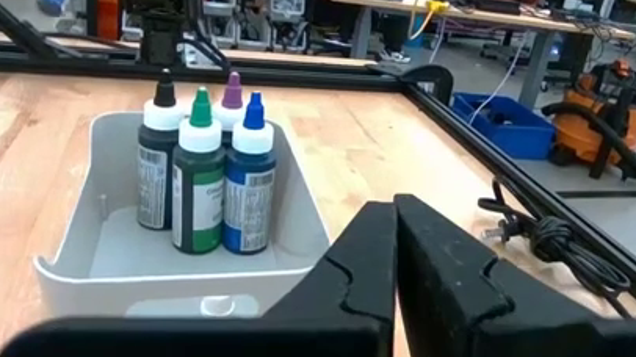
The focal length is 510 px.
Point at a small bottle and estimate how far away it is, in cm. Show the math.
Pixel: (252, 155)
Edges: (246, 253), (254, 93)
Apparent span = √((254 - 246)² + (253 - 93)²) = 160 px
True span ≈ 11.5 cm
Distance = focal length · true span / apparent span = 510 · 11.5 / 160 = 36.7 cm
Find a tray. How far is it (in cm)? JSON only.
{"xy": [110, 281], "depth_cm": 21.8}
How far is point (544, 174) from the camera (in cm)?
261.5
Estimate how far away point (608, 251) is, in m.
0.419
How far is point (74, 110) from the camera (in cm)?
55.2
